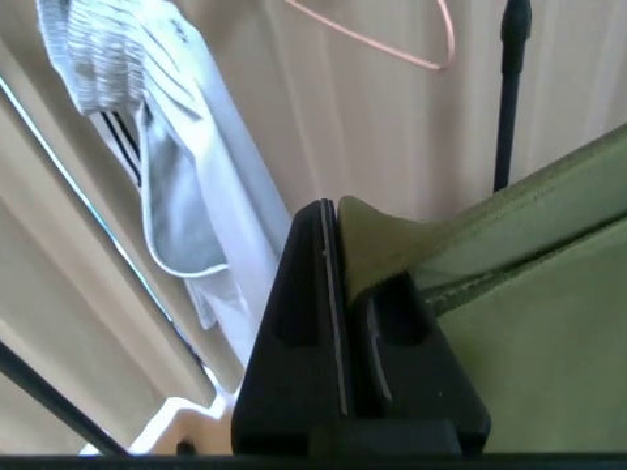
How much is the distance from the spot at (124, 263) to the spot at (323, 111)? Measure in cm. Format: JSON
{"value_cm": 41.3}
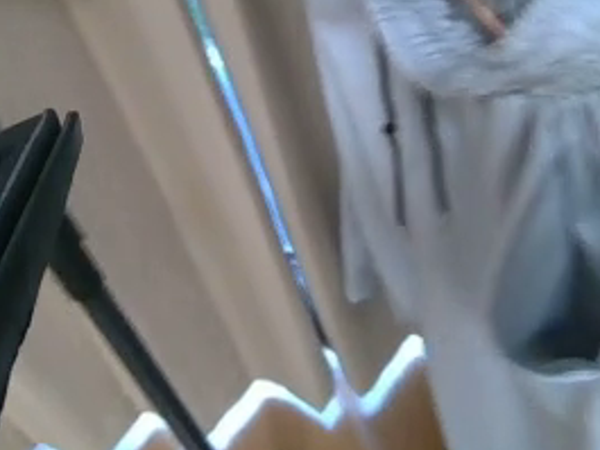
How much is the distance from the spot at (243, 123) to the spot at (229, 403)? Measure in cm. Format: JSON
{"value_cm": 54.3}
